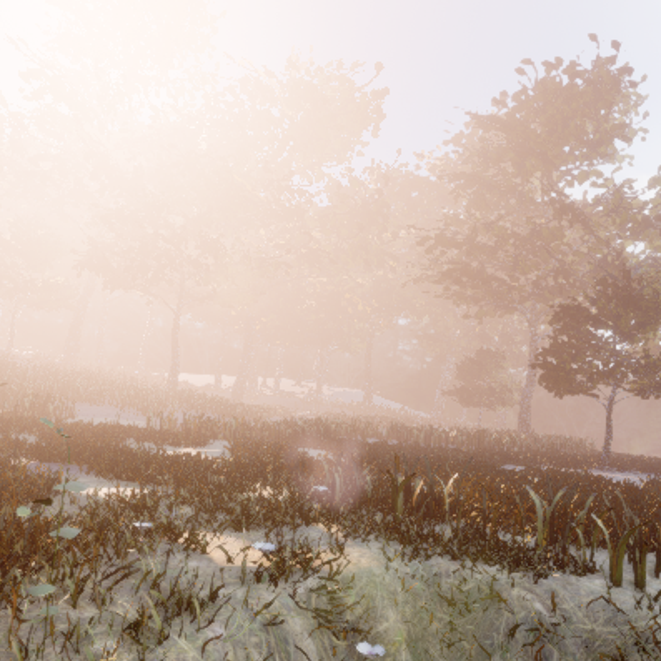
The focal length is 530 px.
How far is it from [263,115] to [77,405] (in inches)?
1395

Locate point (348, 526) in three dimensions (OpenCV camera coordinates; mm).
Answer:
(249, 3057, 8139)

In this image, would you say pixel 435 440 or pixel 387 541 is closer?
pixel 387 541

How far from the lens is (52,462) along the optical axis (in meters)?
12.3

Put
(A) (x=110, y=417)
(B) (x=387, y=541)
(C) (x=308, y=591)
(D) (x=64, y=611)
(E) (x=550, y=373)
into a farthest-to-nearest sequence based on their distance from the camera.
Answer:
(A) (x=110, y=417) → (E) (x=550, y=373) → (B) (x=387, y=541) → (C) (x=308, y=591) → (D) (x=64, y=611)

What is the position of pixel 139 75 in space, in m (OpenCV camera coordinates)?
(-18.83, -24.59, 51.77)

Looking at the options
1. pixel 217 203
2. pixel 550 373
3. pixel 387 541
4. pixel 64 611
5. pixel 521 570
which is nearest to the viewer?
pixel 64 611

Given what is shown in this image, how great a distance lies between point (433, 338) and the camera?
209ft

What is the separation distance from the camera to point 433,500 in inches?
383

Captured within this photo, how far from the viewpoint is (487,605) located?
608cm

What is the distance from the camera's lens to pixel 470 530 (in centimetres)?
855

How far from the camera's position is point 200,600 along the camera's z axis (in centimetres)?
478

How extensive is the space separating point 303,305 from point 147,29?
37323mm

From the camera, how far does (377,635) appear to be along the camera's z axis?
234 inches

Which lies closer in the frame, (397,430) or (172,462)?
(172,462)

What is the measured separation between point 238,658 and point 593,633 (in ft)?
13.7

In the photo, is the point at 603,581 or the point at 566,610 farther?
the point at 603,581

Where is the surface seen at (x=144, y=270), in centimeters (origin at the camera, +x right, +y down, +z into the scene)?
(-1543, -485, 4263)

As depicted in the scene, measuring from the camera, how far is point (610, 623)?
607 centimetres

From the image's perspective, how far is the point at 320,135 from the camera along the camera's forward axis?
54717 millimetres

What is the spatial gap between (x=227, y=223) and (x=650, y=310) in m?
34.5

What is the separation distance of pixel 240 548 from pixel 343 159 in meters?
57.0

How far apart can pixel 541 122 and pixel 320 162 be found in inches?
904
